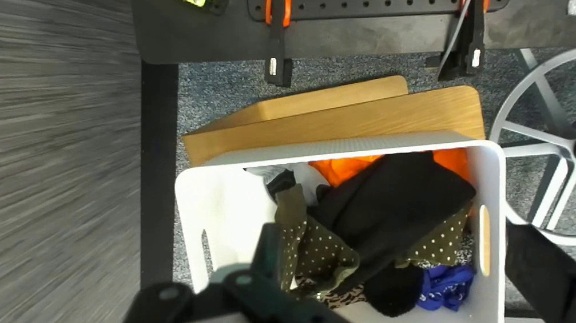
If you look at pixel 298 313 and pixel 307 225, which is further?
pixel 307 225

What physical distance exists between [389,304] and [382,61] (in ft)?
2.52

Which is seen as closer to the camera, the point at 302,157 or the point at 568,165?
the point at 302,157

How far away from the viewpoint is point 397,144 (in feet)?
1.60

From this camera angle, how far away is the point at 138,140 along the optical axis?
107.8cm

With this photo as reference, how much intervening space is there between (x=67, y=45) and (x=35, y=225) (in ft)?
1.03

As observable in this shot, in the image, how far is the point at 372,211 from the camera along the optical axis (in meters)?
0.54

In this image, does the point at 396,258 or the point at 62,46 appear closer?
the point at 396,258

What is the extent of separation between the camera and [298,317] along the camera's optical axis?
0.09 m

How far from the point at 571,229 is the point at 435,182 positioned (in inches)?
42.01

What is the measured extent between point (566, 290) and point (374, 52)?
0.44 metres

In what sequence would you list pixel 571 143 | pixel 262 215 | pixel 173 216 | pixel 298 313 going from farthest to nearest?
pixel 173 216 > pixel 571 143 > pixel 262 215 > pixel 298 313

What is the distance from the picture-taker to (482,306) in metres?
0.57

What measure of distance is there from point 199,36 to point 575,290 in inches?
19.88

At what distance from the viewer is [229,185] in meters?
0.64

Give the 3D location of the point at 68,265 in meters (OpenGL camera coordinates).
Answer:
(-0.420, -0.201, -0.830)

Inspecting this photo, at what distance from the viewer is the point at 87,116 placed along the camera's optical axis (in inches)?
33.22

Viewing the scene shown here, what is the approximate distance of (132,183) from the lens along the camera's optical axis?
106.7 cm

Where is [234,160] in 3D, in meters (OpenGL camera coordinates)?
(-0.065, 0.001, -0.520)

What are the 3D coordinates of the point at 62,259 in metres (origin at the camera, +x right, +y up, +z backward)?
(-0.419, -0.184, -0.806)

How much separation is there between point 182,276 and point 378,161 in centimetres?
111.4

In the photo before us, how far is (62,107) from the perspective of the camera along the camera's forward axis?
2.511 feet

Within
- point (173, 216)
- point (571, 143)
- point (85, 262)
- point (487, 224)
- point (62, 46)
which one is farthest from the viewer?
point (173, 216)
